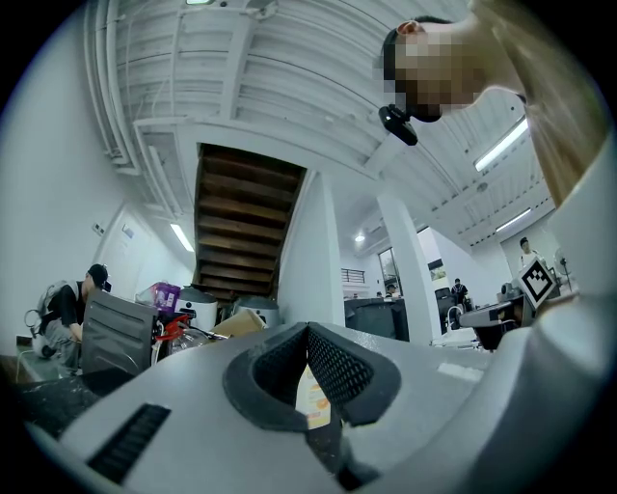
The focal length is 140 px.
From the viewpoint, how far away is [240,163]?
4.783 ft

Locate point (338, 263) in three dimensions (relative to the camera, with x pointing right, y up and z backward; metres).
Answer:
(0.233, -0.118, -1.111)

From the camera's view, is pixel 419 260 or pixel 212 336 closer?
pixel 212 336

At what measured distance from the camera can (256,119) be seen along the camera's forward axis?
3.934 ft

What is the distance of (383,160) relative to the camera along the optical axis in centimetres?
147.4

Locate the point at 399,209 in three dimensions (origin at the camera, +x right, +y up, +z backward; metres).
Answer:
(1.068, 0.457, -1.527)

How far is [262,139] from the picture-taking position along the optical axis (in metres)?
1.191

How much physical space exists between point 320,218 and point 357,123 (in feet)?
3.733

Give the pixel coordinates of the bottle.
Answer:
[315,397]

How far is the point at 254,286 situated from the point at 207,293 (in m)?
1.148

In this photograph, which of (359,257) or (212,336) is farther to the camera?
(359,257)

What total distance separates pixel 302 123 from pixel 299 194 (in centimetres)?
83.4

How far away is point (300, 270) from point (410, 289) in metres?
1.201

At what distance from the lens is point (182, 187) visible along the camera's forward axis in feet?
5.672

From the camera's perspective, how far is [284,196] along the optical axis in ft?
5.978

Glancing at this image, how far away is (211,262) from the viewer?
2077 mm

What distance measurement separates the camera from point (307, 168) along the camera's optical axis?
164.2 cm

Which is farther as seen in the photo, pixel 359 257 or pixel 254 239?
pixel 359 257
